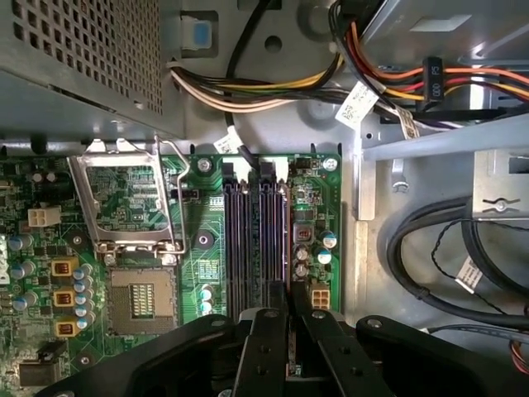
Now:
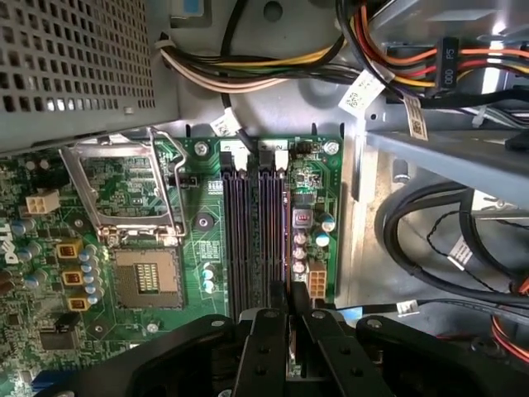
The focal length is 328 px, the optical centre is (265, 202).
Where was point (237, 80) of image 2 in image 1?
[241, 100]
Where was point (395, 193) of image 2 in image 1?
[396, 212]
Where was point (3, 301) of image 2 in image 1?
out of view
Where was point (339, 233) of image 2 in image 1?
[341, 254]
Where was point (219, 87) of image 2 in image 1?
[223, 106]
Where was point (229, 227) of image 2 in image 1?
[229, 243]
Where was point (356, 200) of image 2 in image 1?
[357, 218]
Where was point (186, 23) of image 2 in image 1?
[195, 55]
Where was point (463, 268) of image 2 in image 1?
[472, 291]
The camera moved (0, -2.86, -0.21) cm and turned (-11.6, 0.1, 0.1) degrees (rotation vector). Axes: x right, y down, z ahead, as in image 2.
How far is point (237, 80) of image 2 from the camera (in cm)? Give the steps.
In image 1: (241, 100)
Lens distortion: small
With the camera's turn undone = (241, 100) rotated by (11.6, -0.1, -0.1) degrees = (238, 21)
Disparity in y = 21 - 80 = -59 px
Pixels from centre = 21 - 202 = -181 px
Depth = (focal length * move down - pixels from centre * move ahead) / disparity = (328 * (-2.86) - (-181) * (-0.21)) / (-59) = (-938.08 - 38.01) / (-59) = -976.09 / (-59) = 16.5 cm
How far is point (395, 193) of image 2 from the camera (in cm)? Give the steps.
In image 1: (396, 212)
Lens distortion: small
With the camera's turn undone = (396, 212) rotated by (11.6, -0.1, -0.1) degrees = (397, 145)
Disparity in y = 145 - 193 = -48 px
Pixels from centre = 145 - 202 = -57 px
Depth = (focal length * move down - pixels from centre * move ahead) / disparity = (328 * (-2.86) - (-57) * (-0.21)) / (-48) = (-938.08 - 11.97) / (-48) = -950.05 / (-48) = 19.8 cm
